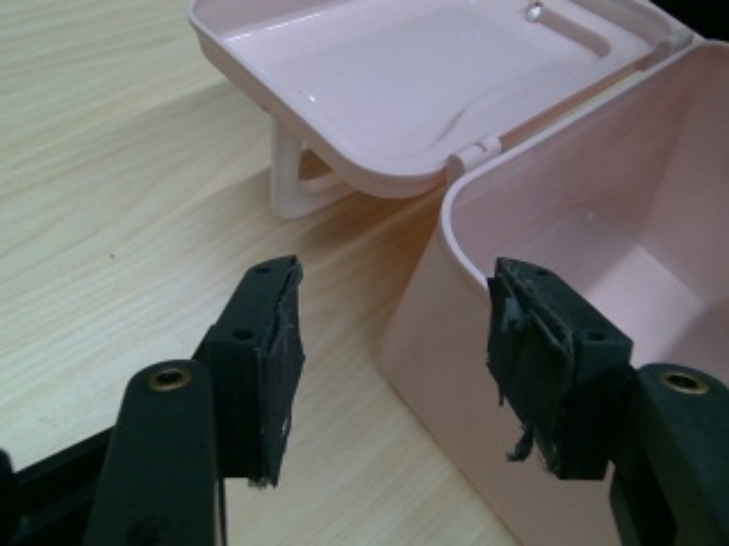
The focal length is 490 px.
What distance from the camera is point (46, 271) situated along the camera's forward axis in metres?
0.256

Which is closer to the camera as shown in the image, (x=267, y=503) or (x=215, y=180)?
(x=267, y=503)

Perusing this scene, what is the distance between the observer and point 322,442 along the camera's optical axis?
0.787 feet

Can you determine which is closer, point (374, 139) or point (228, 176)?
point (374, 139)

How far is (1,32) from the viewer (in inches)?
13.05

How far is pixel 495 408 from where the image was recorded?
191mm

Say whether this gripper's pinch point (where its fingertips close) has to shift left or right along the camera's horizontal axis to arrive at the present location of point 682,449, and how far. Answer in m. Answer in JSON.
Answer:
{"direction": "right", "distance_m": 0.029}

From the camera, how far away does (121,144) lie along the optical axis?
0.305 m

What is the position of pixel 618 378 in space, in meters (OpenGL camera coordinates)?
(0.039, -0.016, -0.076)

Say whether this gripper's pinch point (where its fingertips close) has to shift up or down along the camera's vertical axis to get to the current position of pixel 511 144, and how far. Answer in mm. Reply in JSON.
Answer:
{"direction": "up", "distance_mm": 60}

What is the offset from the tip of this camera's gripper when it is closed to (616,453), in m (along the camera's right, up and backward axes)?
(0.031, -0.022, 0.036)

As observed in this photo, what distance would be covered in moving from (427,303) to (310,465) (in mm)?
103

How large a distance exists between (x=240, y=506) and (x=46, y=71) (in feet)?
1.001

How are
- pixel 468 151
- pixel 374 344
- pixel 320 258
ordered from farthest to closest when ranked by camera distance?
pixel 320 258 → pixel 374 344 → pixel 468 151

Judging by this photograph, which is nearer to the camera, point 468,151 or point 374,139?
point 468,151

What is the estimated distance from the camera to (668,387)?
0.069 m

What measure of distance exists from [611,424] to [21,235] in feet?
0.970

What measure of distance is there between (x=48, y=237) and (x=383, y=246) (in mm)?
189

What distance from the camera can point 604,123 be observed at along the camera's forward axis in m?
0.235

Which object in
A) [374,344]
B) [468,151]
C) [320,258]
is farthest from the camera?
[320,258]

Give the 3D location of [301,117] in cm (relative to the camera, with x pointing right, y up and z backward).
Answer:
(-2.5, 6.2, -19.6)

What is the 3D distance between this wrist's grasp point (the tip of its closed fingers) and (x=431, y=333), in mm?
90

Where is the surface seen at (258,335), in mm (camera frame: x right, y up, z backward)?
(-16, -10, -76)

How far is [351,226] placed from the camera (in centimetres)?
30.7

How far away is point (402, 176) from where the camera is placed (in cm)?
18.2

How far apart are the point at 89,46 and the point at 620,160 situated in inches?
14.28

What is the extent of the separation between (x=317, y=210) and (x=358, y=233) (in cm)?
2.9
